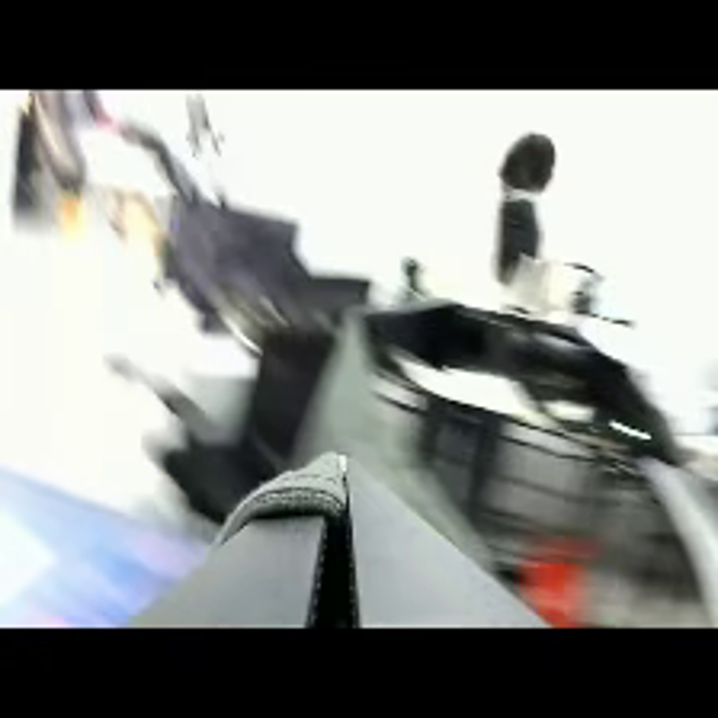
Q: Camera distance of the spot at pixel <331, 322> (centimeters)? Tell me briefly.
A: The spot at pixel <331, 322> sits 194 centimeters from the camera.
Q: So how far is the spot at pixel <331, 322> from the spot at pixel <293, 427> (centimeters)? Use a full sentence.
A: The direct distance between the spot at pixel <331, 322> and the spot at pixel <293, 427> works out to 30 centimeters.
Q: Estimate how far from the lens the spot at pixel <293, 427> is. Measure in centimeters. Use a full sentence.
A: The spot at pixel <293, 427> is at a depth of 201 centimeters.
